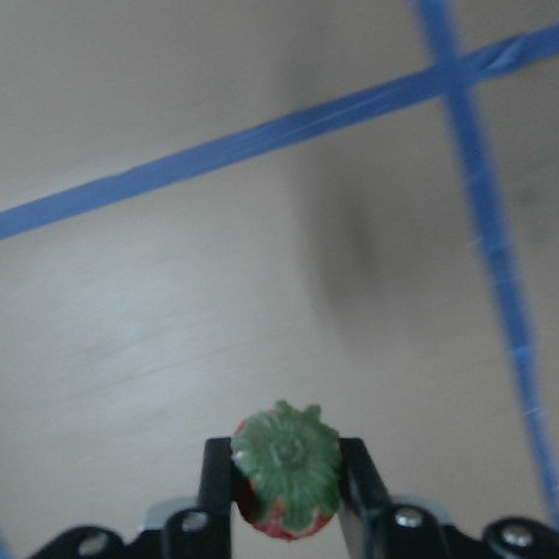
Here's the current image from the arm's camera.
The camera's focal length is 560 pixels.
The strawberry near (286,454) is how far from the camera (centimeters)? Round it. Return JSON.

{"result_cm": 14}

